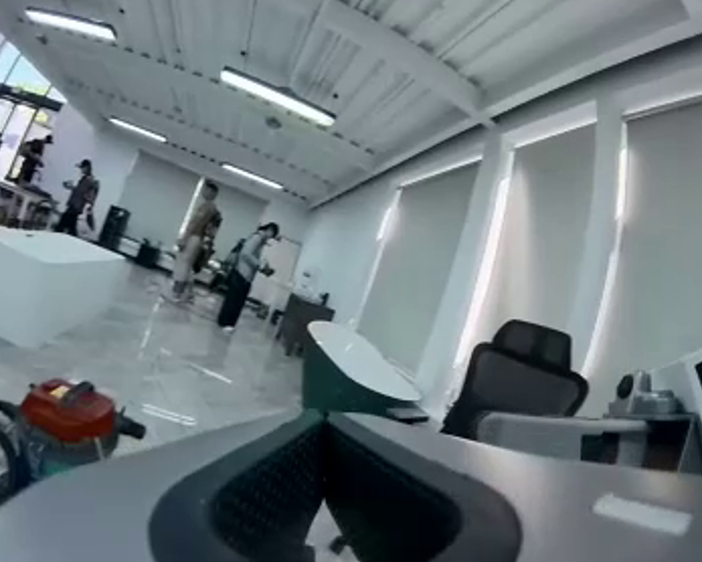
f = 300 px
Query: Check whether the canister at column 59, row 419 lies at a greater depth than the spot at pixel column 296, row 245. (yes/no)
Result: No
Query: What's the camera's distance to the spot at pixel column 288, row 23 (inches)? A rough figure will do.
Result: 78 inches
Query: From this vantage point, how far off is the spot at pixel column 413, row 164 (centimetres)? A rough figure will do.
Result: 352 centimetres
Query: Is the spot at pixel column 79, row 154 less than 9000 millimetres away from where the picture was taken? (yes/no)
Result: Yes
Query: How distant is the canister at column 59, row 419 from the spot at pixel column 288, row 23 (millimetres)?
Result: 2893 millimetres
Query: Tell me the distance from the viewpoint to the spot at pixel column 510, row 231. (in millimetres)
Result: 2117 millimetres
